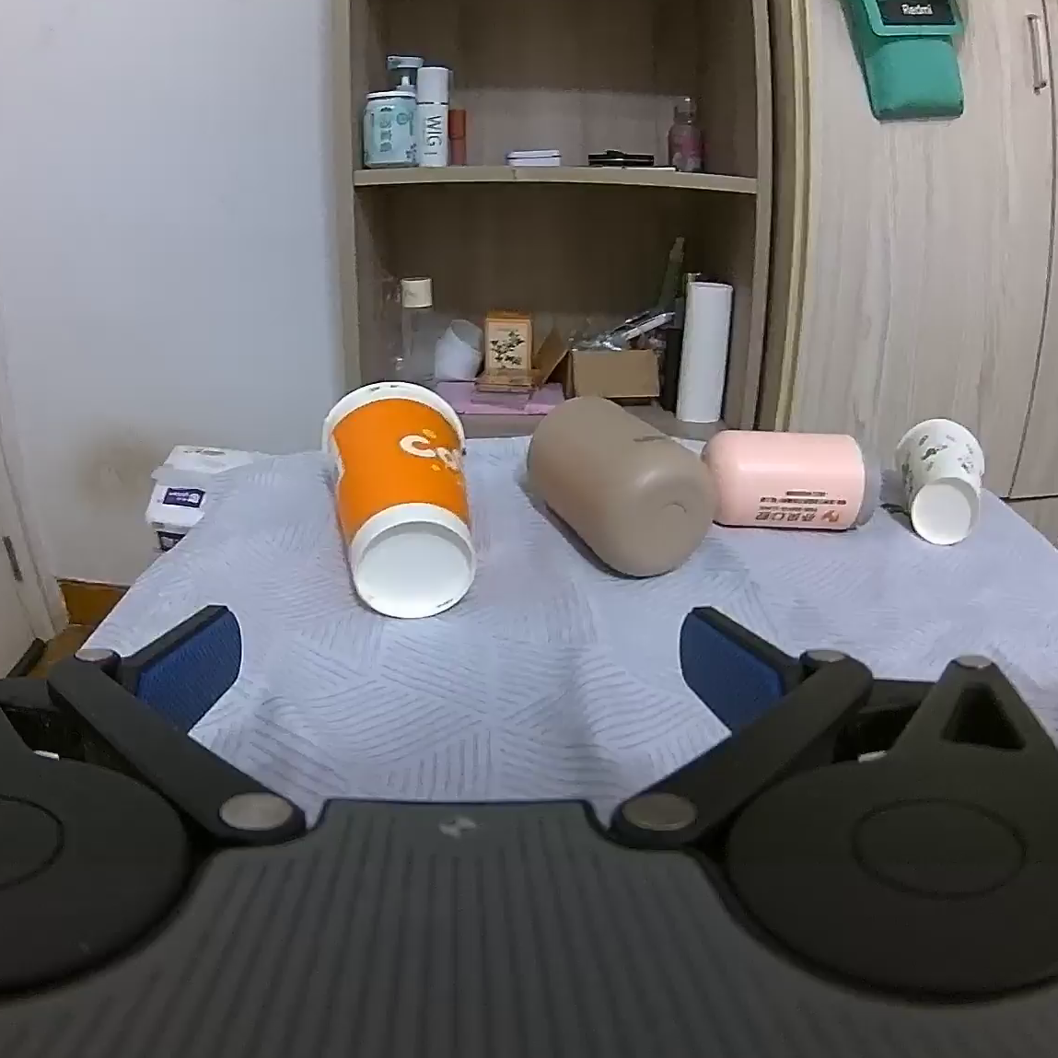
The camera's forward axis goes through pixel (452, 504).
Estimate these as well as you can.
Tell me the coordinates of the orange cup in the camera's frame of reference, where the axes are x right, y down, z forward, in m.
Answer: [-0.031, -0.007, 0.367]
